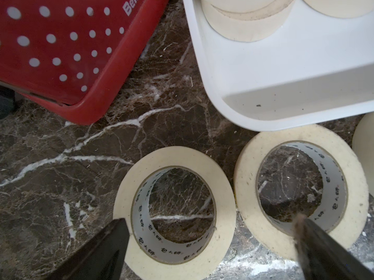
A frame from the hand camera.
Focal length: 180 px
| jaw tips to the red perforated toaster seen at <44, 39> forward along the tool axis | 79 millimeters. |
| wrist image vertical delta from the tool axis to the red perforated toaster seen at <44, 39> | Up: 84 millimeters. |
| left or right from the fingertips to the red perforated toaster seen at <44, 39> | Left. |
